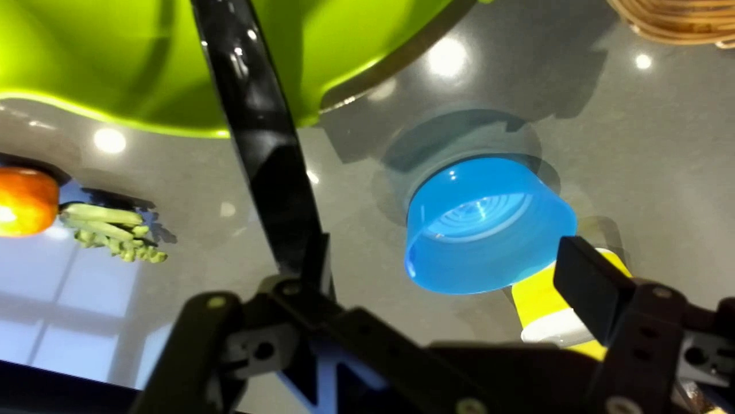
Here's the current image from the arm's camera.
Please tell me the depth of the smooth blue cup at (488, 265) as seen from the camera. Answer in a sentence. The smooth blue cup at (488, 265) has a depth from the camera of 34.9 centimetres.
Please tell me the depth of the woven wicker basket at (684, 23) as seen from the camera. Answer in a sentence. The woven wicker basket at (684, 23) has a depth from the camera of 17.8 centimetres.
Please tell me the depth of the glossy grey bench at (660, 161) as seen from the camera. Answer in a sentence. The glossy grey bench at (660, 161) has a depth from the camera of 31.9 centimetres.
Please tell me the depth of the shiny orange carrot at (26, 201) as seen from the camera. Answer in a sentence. The shiny orange carrot at (26, 201) has a depth from the camera of 23.6 centimetres.
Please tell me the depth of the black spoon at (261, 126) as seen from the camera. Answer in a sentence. The black spoon at (261, 126) has a depth from the camera of 12.5 centimetres.
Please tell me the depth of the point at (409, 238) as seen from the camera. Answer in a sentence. The point at (409, 238) has a depth from the camera of 29.5 centimetres.
